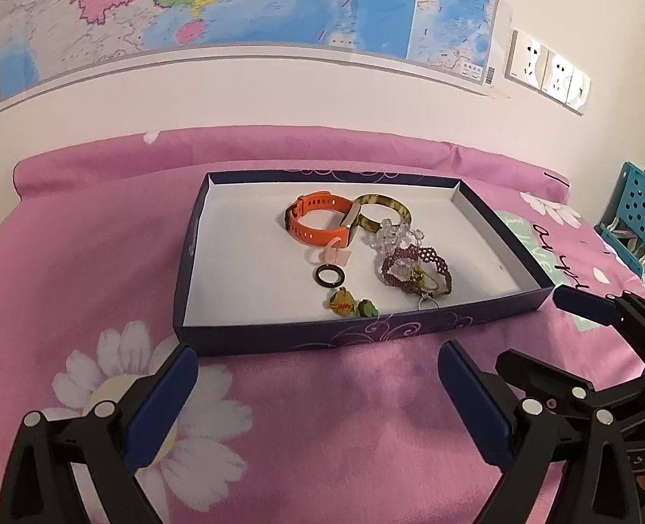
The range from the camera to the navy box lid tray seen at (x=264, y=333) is 157 mm.
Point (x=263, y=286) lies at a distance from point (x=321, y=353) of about 65 mm.
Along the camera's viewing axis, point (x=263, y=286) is 209 mm out.
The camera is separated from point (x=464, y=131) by 402 mm.
